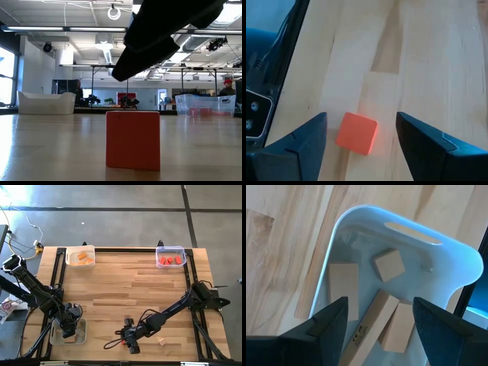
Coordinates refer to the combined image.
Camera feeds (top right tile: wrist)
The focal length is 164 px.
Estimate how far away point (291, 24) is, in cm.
22.1
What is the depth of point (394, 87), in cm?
17.3
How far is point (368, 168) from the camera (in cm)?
15.3
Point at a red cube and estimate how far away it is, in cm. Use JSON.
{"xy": [357, 132], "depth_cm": 13.6}
